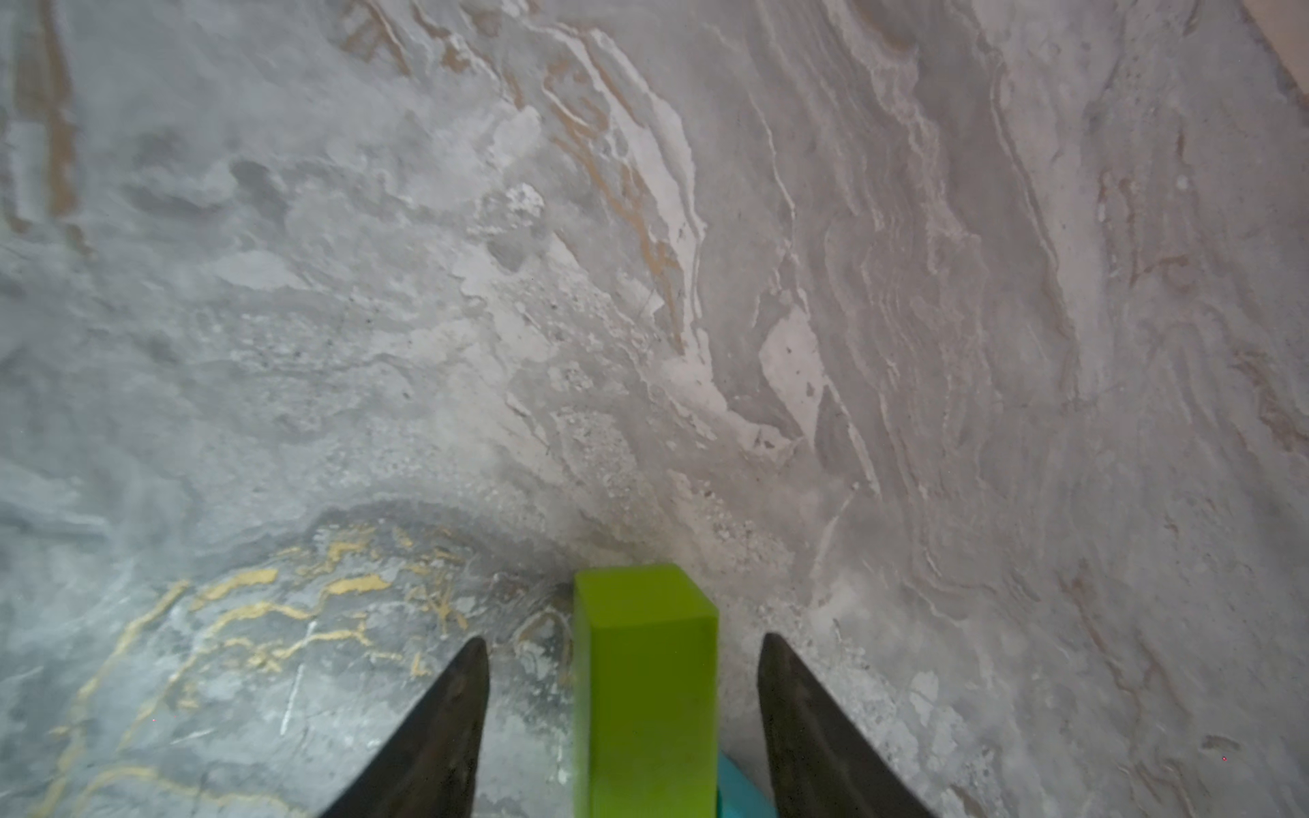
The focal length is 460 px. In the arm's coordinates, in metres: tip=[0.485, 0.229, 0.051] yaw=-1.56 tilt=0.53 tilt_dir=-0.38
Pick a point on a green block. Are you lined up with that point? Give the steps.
Green block: pixel (644, 672)
Spot straight below the gripper: (630, 661)
Gap right in the picture ≈ 0.004 m
Gap up in the picture ≈ -0.002 m
Picture right, in the arm's axes = (cos(yaw), sin(yaw)) = (cos(-1.56), sin(-1.56)) = (0.011, -1.000)
Picture up, in the arm's axes = (-sin(yaw), cos(yaw)) = (1.000, 0.011)
Move = gap right × picture right + gap up × picture up = 0.004 × (0.011, -1.000) + (-0.002) × (1.000, 0.011) = (-0.002, -0.004) m
Target = tip + move = (0.485, 0.229) + (-0.002, -0.004) = (0.483, 0.225) m
Distance to move = √((-0.002)² + (-0.004)²) = 0.004 m
Lined up (within 0.02 m)? 0.004 < 0.02, so yes
